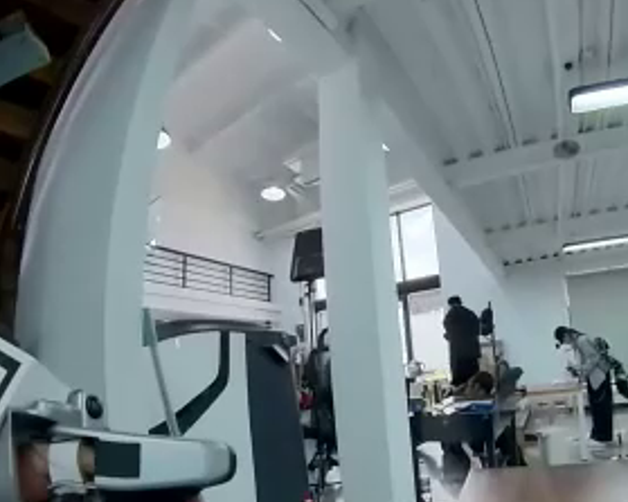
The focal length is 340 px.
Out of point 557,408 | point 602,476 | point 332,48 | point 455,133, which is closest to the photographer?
point 602,476

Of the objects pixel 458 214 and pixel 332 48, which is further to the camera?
pixel 458 214

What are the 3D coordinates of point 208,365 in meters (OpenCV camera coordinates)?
(-0.392, 0.394, 1.184)

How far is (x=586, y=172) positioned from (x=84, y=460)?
13.105ft

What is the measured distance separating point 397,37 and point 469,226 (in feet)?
8.049

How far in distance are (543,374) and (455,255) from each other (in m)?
2.428

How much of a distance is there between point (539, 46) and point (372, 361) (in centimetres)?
211.6

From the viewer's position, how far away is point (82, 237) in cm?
92.7

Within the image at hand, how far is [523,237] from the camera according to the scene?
4.080m

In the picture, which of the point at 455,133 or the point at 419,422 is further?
the point at 455,133

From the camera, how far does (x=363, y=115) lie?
1.618 meters

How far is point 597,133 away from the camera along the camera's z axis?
7.257 feet

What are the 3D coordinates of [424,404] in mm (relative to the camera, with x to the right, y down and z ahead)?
(577, 810, 1618)

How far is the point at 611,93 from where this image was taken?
1504mm

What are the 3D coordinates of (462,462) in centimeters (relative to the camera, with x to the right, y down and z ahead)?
(103.8, 150.4, 195.8)

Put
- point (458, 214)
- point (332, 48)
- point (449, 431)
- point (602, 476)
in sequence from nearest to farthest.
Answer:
point (602, 476), point (449, 431), point (332, 48), point (458, 214)

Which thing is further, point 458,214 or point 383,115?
point 458,214

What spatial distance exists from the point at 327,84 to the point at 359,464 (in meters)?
1.824

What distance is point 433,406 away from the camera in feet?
5.616

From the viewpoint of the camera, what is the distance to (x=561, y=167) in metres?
2.619

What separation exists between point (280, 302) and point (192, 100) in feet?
13.112

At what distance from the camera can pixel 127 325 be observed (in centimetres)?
77.3

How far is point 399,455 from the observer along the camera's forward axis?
3.658ft
